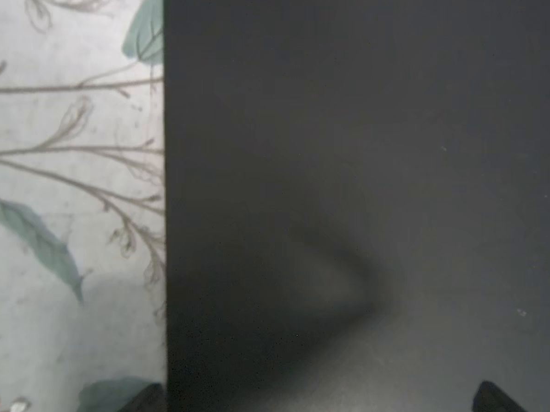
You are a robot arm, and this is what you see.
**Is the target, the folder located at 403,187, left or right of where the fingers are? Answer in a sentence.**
In this image, the folder located at 403,187 sits on the gripper's right.

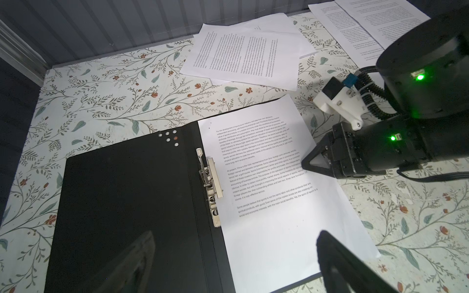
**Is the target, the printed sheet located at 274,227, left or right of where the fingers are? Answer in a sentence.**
In this image, the printed sheet located at 274,227 sits on the gripper's right.

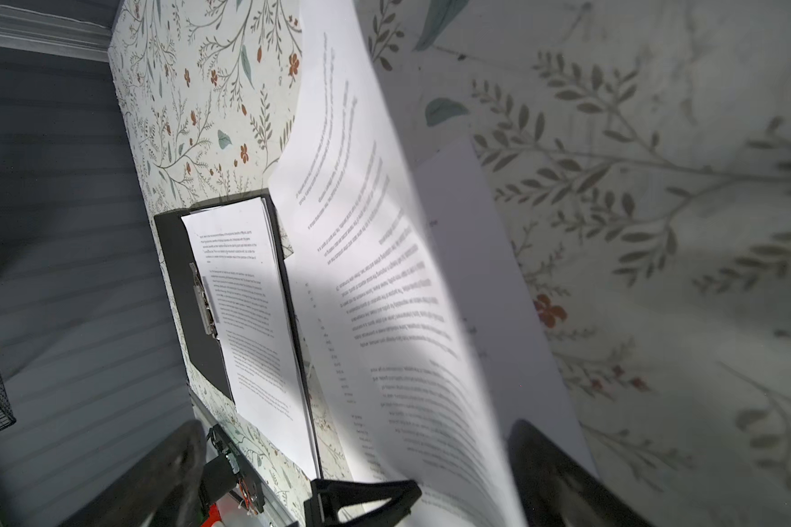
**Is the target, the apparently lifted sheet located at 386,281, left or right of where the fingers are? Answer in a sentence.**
In this image, the apparently lifted sheet located at 386,281 sits on the gripper's right.

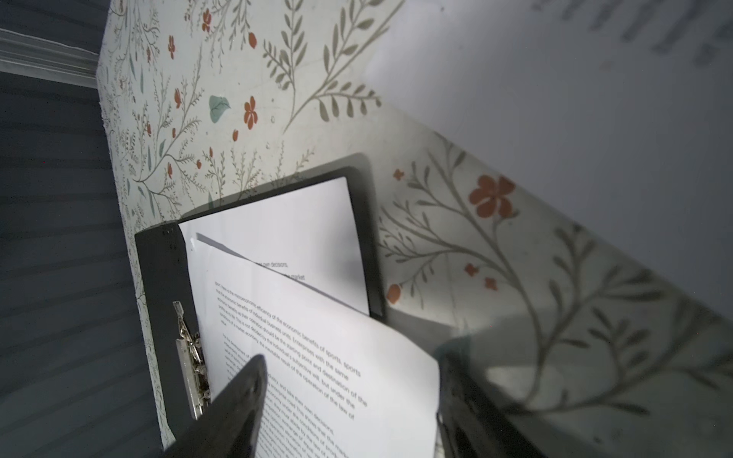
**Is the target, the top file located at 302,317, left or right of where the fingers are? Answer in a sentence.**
In this image, the top file located at 302,317 sits on the gripper's left.

